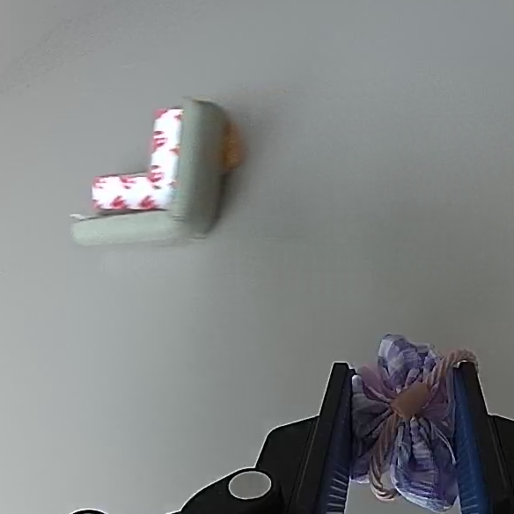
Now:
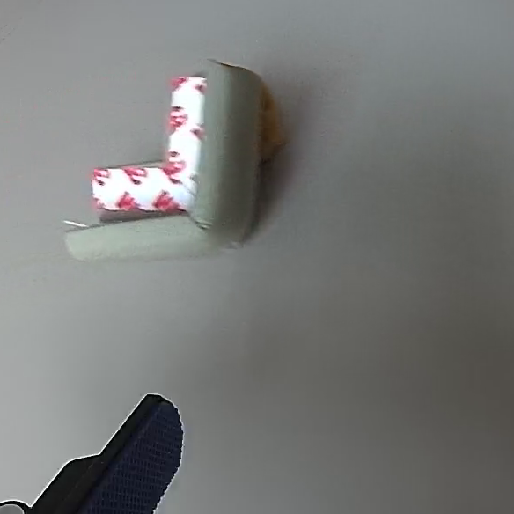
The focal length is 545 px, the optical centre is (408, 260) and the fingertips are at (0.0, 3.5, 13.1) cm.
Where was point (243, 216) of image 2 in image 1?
[206, 215]
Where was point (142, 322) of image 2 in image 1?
[123, 298]
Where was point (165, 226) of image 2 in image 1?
[148, 219]
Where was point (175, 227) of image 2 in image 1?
[155, 220]
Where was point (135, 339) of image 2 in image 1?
[115, 312]
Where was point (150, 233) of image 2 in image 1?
[135, 224]
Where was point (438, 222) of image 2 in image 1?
[362, 227]
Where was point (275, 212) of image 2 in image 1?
[231, 213]
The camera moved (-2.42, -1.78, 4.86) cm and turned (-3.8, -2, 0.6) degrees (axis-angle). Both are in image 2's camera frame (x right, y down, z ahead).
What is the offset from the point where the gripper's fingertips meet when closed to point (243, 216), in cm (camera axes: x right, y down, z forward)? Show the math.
In image 1: (206, 215)
Lens distortion: noticeable, but triangulation still works here
Corrected for the turn = (206, 215) rotated by (3.8, 2, -0.6) degrees = (225, 181)
Parallax in y = 181 - 216 = -35 px
Pixels from centre = 181 - 260 = -79 px
Depth = (focal length × move down - pixels from centre × move ahead) / parallax = (545 × (-1.78) - (-79) × 4.86) / (-35) = (-970.1 - (-383.94)) / (-35) = -586.16 / (-35) = 16.7 cm
Right of the camera ≈ -5.2 cm
Down from the camera ≈ -1.4 cm
From the fingertips = (right, down, depth) - fingertips = (-5.2, -1.4, 16.7) - (0.0, 3.5, 13.1) = (-5.2, -4.9, 3.6) cm
If I closed now, would that point be between the fingertips? no
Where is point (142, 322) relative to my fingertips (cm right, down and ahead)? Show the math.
In image 1: (123, 298)
Lens distortion: noticeable, but triangulation still works here
Corrected for the turn = (123, 298) rotated by (3.8, 2, -0.6) degrees = (148, 264)
Parallax in y = 264 - 322 = -58 px
Pixels from centre = 264 - 260 = 4 px
Depth = (focal length × move down - pixels from centre × move ahead) / parallax = (545 × (-1.78) - 4 × 4.86) / (-58) = (-970.1 - 19.44) / (-58) = -989.54 / (-58) = 17.1 cm
Right of the camera ≈ -9.2 cm
Down from the camera ≈ 2.1 cm
From the fingertips = (right, down, depth) - fingertips = (-9.2, 2.1, 17.1) - (0.0, 3.5, 13.1) = (-9.2, -1.4, 4.0) cm
If I closed now, would that point be between the fingertips? no
